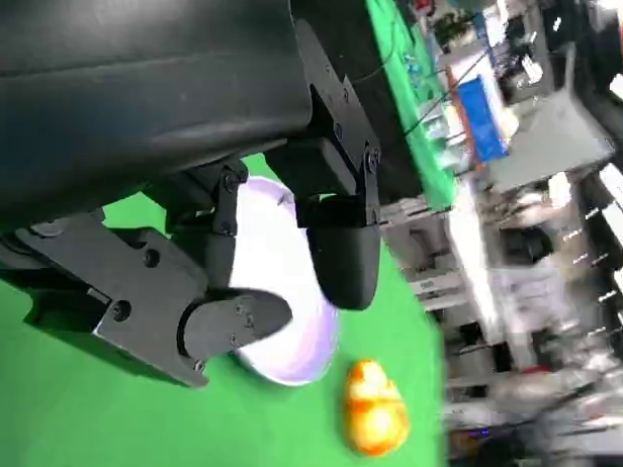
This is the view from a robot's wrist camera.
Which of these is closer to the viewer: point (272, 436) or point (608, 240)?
Point (272, 436)
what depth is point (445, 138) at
Approx. 111cm
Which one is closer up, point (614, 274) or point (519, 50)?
Point (614, 274)
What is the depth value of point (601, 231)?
Approx. 432cm
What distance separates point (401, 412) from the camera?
Approx. 45cm
